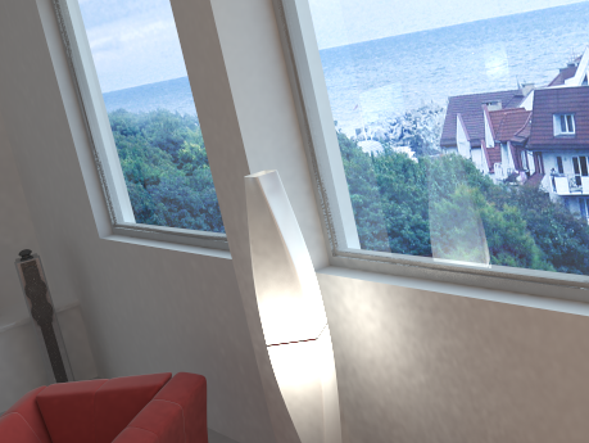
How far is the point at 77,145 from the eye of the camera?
774 cm

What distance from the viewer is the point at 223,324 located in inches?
255

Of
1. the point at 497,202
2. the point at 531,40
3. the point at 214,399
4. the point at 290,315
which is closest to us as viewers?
the point at 531,40

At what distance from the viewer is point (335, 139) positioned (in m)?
5.20

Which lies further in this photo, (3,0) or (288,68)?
(3,0)

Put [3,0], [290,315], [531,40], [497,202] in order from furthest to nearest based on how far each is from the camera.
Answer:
1. [3,0]
2. [290,315]
3. [497,202]
4. [531,40]

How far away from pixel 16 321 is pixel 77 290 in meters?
0.53

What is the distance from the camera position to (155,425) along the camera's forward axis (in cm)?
539

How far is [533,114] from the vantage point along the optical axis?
161 inches

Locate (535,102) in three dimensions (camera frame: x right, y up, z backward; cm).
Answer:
(82, 40, -407)

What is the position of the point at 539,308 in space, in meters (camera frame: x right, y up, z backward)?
(0.86, -0.31, -4.14)

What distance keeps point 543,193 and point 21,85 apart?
5154 millimetres

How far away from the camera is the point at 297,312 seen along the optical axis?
16.0ft

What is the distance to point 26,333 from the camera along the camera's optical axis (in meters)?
8.53

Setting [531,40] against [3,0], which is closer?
[531,40]

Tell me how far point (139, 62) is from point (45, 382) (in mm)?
3039

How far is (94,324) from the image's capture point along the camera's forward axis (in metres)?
8.53

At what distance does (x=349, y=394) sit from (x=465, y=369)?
3.22 ft

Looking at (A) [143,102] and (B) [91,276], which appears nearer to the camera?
(A) [143,102]

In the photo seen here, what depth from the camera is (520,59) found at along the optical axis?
13.4 ft

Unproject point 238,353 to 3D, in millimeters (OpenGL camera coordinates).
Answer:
(-319, -750, -6441)

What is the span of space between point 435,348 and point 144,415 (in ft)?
5.08

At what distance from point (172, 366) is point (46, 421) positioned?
4.87 feet
